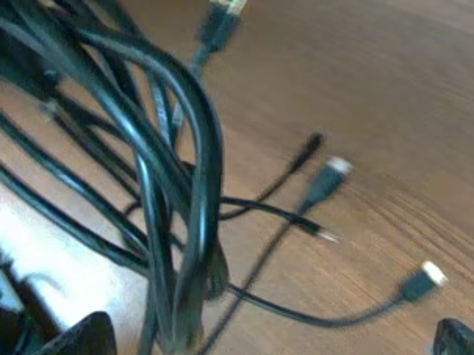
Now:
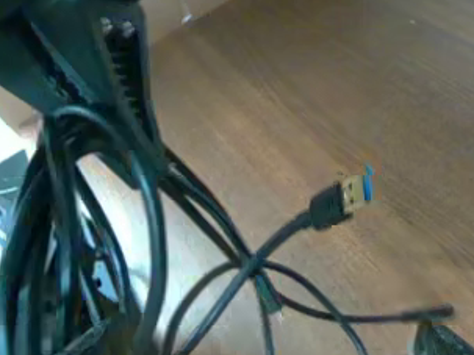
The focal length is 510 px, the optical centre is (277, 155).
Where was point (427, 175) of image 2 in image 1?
[317, 125]
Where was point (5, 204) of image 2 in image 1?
out of view
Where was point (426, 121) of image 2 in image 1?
[309, 71]
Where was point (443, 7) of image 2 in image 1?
out of view
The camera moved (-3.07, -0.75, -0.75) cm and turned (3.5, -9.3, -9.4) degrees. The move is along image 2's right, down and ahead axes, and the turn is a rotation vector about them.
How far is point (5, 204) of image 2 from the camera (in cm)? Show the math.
Match in image 1: out of view, so can't triangulate
Depth ≈ 42.4 cm
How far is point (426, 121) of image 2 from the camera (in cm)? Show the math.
Match in image 1: (309, 71)
Lens distortion: small
Corrected for the turn = (309, 71) rotated by (-3.5, 9.3, 9.4) degrees = (404, 114)
Shift in x = 404 - 426 = -22 px
Pixels from centre = 404 - 277 = 127 px
Depth = (focal length * move right - pixels from centre * move ahead) / shift = (510 * (-3.07) - 127 * (-0.75)) / (-22) = (-1565.7 - (-95.25)) / (-22) = -1470.45 / (-22) = 66.8 cm
